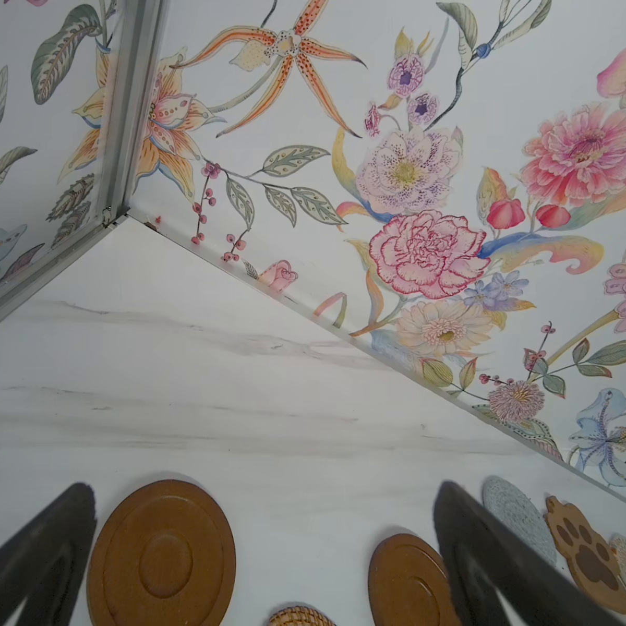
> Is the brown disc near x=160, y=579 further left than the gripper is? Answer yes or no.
Yes
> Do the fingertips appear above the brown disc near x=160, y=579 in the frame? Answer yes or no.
Yes.
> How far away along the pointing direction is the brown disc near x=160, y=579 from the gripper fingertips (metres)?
Around 0.086 m forward.
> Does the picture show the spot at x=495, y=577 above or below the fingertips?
The spot at x=495, y=577 appears below the fingertips in the picture.
